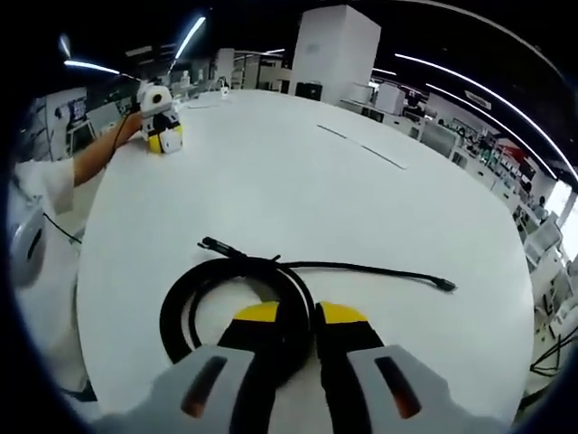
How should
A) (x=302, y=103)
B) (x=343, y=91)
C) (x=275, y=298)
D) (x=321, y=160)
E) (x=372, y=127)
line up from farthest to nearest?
(x=343, y=91) > (x=302, y=103) > (x=372, y=127) > (x=321, y=160) > (x=275, y=298)

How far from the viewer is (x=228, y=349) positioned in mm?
60

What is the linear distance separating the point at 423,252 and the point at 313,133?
0.39 metres

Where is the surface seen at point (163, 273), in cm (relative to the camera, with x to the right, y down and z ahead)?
(-10.7, 4.1, 11.8)

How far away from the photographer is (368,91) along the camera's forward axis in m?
2.24

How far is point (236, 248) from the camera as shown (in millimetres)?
152

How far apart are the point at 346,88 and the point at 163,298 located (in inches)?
139.23

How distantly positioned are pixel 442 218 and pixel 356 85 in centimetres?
296.0

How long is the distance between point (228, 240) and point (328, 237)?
9.2 cm

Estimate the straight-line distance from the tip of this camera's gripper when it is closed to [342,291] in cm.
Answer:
2.3

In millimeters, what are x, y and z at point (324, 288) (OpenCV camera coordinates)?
(19, 51, 136)

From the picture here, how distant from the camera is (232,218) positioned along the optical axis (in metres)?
0.18

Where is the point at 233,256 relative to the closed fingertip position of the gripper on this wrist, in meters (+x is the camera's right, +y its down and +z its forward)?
(-0.060, -0.029, 0.007)

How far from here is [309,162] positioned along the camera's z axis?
30.1 centimetres

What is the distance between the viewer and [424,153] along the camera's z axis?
1.975ft

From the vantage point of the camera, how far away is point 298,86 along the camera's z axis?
258.5cm

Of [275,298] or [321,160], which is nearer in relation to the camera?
[275,298]

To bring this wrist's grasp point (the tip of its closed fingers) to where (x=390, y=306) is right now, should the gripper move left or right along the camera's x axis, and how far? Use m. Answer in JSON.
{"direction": "right", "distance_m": 0.061}

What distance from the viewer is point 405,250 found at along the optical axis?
0.595ft

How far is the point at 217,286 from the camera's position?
120 millimetres

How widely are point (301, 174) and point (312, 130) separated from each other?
10.66 inches

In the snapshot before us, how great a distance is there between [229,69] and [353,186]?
669.6 centimetres

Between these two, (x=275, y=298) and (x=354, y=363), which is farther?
(x=275, y=298)

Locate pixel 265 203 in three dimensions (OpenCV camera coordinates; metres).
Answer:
(-0.037, -0.018, 0.201)

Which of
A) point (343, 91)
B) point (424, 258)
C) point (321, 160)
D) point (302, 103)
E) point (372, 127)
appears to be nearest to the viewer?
point (424, 258)

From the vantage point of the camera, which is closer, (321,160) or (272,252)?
(272,252)

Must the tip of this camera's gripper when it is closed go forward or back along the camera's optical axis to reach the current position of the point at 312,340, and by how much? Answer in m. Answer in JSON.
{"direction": "back", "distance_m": 0.030}
